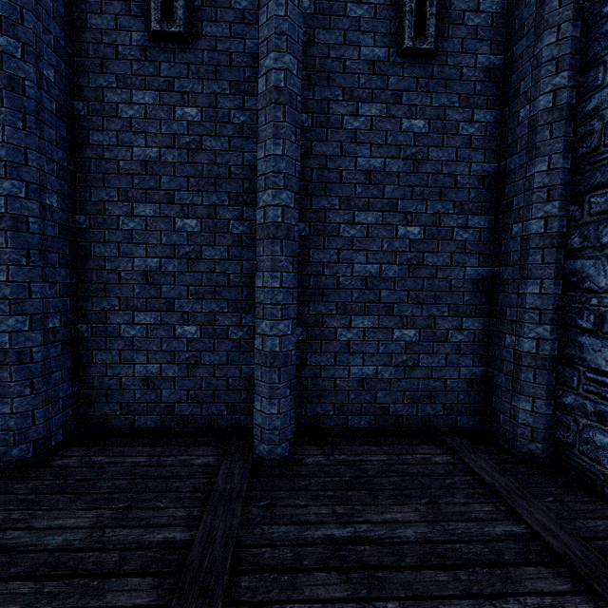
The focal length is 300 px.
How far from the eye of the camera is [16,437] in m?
3.49

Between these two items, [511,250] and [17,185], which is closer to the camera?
[17,185]

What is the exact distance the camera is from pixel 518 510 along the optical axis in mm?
2949

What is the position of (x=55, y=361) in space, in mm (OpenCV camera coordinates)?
(-3146, 728, 3850)

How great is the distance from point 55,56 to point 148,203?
1954mm

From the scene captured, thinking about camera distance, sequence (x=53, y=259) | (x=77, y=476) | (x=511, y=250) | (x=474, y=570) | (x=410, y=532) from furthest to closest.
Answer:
(x=511, y=250)
(x=53, y=259)
(x=77, y=476)
(x=410, y=532)
(x=474, y=570)

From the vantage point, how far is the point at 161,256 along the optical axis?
167 inches

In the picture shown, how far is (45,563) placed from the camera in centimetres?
232

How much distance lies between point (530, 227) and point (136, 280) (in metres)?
5.27

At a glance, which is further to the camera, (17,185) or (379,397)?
(379,397)

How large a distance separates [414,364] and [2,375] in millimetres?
5175

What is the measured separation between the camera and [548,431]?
3.82 meters

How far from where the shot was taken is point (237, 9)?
4113mm

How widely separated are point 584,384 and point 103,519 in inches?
203

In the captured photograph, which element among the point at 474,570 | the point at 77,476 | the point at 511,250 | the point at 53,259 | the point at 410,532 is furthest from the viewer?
the point at 511,250

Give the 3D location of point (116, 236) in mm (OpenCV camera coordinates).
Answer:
(-2594, -939, 4203)

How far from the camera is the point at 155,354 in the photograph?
433 centimetres

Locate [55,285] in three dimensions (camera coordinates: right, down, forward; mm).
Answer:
(-3125, -233, 3824)

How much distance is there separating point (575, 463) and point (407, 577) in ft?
8.88

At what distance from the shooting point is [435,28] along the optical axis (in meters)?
4.19

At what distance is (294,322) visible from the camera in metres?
3.71

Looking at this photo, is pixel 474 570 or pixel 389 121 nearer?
pixel 474 570

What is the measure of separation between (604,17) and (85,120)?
248 inches
